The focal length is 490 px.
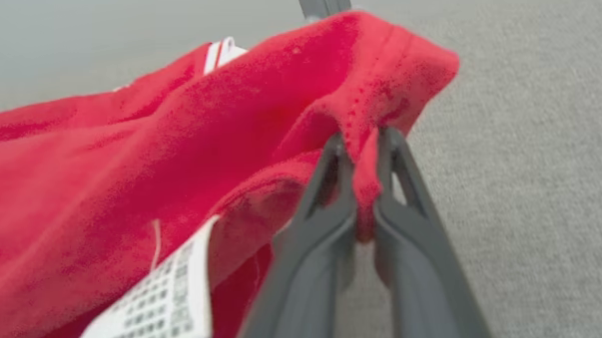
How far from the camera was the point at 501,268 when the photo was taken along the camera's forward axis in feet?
0.623

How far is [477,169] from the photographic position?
0.743ft

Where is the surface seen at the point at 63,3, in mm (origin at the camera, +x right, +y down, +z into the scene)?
(-368, -257, 767)

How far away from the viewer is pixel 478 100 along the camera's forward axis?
0.262m

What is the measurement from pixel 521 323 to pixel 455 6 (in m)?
0.259

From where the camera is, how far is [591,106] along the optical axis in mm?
235

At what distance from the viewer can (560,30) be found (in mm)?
293

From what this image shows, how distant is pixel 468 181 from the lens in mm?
223

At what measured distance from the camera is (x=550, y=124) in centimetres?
23.3

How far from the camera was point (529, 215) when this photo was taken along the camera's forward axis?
20.1cm

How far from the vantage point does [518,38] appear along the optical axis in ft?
0.976

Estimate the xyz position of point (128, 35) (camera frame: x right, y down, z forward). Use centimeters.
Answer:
(-27.5, -21.4, 79.0)

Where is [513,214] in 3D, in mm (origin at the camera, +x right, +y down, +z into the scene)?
(89, 19, 204)
